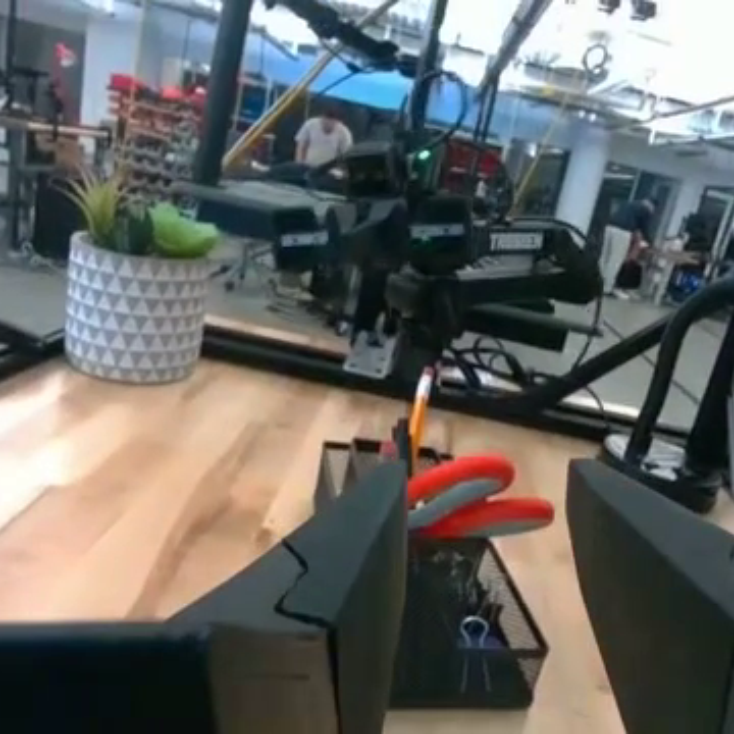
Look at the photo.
<question>To aim the TCP right at the organizer @ (461, 671), is that up or down in the image?
1) up
2) down</question>
<answer>2</answer>
<question>how far ahead of the gripper tips is the organizer @ (461, 671) along its axis
1) 5.7 inches
2) 9.9 inches
3) 17.2 inches</question>
<answer>1</answer>
